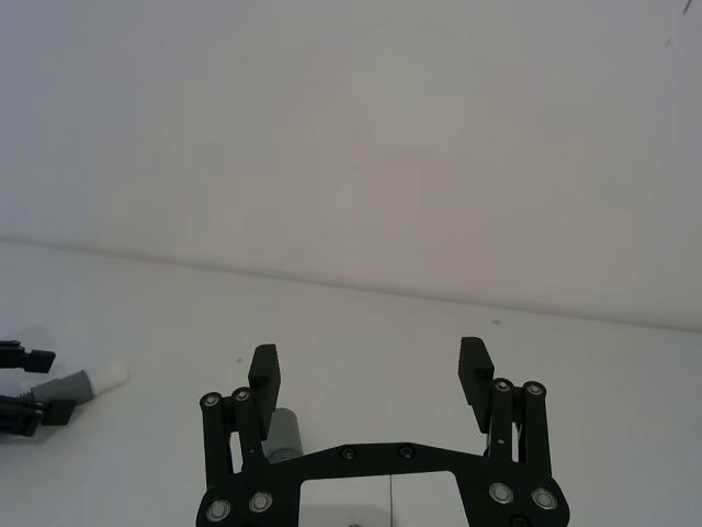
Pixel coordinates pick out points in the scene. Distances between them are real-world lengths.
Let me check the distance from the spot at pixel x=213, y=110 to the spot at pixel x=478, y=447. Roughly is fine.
17 inches
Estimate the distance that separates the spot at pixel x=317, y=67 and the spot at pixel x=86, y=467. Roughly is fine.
16 inches
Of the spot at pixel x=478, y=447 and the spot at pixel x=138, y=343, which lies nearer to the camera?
The spot at pixel x=478, y=447
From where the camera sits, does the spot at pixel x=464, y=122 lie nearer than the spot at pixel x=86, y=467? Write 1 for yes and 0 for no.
0
